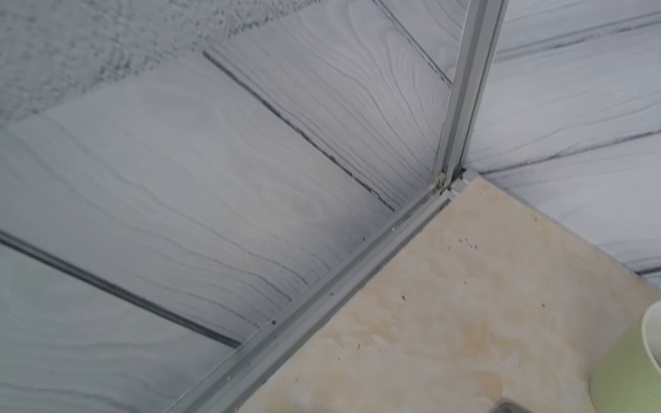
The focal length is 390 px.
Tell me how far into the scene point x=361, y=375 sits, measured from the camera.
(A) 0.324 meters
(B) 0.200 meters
A
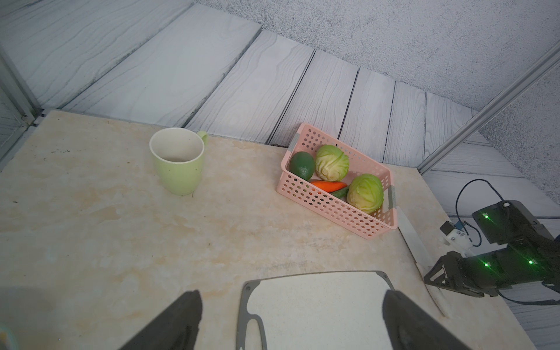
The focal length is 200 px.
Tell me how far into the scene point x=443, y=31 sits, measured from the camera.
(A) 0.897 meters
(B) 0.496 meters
B
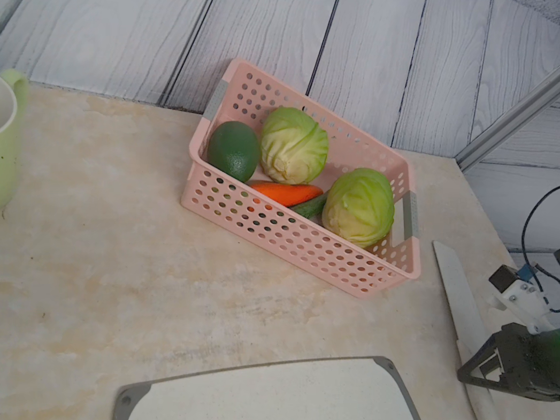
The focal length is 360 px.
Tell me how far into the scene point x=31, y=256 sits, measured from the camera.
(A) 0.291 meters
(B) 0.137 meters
A
